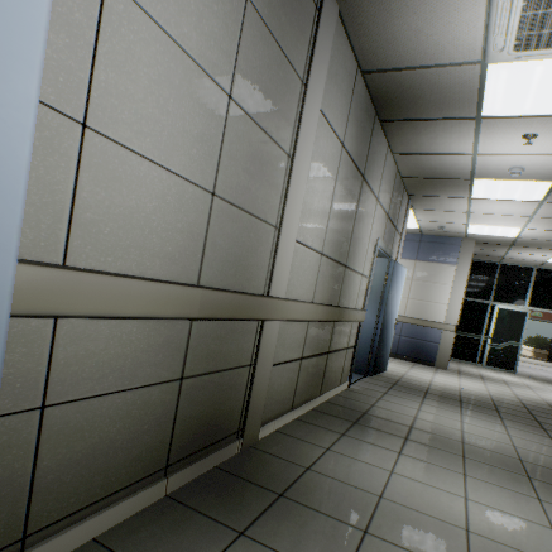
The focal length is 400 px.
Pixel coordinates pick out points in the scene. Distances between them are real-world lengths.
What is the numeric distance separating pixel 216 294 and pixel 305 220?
1393 millimetres

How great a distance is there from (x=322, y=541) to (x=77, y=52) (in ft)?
7.53

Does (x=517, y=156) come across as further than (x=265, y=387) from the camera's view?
Yes

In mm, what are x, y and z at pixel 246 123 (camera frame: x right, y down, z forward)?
(-173, -822, 2309)

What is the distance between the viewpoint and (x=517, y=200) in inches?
275

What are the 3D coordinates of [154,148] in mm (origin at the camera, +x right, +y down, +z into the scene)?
(-504, -512, 1676)

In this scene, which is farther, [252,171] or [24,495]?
[252,171]

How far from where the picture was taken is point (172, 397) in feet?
6.58

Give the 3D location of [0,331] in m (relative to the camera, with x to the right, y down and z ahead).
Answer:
(-0.69, 0.14, 0.94)

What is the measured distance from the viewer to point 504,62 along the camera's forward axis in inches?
138

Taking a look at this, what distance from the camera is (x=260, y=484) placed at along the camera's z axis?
238cm

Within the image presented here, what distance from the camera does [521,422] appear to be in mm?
5753

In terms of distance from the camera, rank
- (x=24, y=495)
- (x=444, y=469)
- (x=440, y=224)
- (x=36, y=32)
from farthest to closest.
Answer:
(x=440, y=224)
(x=444, y=469)
(x=24, y=495)
(x=36, y=32)

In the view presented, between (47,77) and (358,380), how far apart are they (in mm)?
6135

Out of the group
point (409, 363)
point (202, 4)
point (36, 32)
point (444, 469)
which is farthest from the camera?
point (409, 363)

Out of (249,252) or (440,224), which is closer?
(249,252)

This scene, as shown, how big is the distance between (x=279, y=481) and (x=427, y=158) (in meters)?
4.81

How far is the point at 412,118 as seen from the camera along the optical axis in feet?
15.5

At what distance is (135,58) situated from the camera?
5.03 ft

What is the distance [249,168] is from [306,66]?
3.26ft

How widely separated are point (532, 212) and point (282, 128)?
21.4 feet

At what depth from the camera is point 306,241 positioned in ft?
11.3

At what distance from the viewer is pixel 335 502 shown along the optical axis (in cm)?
236
